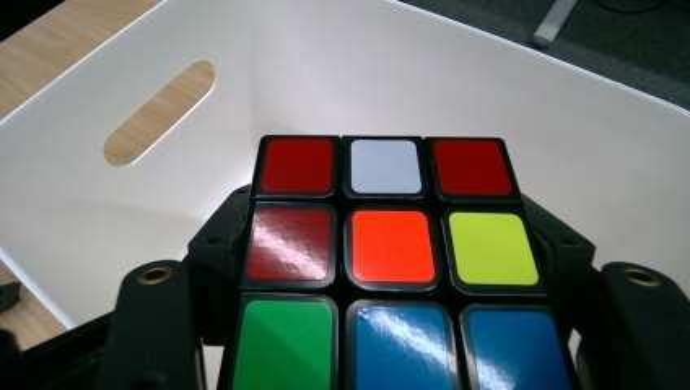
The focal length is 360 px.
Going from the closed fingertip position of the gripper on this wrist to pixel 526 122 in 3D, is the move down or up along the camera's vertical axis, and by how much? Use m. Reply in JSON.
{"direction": "up", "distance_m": 0.043}

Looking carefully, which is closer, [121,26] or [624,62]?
[121,26]

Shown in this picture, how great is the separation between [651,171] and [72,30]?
539 mm

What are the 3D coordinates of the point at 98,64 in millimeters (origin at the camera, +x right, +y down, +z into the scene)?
(-115, -61, 164)

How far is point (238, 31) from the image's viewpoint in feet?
0.717

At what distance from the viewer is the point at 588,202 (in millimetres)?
187

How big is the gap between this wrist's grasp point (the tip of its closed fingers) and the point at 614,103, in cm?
11.7

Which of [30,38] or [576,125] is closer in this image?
[576,125]

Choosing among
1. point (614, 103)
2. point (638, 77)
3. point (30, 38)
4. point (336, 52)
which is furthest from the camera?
point (638, 77)

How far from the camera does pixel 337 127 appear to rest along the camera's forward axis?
0.271 m

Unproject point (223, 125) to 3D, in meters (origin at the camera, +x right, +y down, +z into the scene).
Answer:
(-0.086, -0.049, 0.253)

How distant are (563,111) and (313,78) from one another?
153 millimetres

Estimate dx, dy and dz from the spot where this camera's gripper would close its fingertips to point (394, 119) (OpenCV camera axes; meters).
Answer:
(0.024, -0.056, 0.119)

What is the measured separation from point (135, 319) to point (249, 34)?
0.687 feet

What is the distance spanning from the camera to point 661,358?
4.9cm

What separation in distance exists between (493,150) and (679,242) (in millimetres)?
125

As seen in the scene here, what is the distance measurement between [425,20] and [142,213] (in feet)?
0.659

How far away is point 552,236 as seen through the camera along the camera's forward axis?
72 millimetres

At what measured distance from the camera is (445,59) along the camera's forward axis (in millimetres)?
177

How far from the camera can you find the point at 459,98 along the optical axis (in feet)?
0.621

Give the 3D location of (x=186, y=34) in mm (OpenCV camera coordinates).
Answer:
(-87, -88, 194)

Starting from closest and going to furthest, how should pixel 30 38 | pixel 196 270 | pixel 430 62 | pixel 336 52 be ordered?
pixel 196 270 < pixel 430 62 < pixel 336 52 < pixel 30 38

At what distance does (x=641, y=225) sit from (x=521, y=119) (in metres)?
0.073

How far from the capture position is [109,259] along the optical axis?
205 mm

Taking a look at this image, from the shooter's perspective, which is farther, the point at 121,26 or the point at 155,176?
the point at 121,26

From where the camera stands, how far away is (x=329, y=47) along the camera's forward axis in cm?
21.3

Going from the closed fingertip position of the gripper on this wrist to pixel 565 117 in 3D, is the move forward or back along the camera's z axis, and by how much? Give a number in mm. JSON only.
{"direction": "forward", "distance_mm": 51}
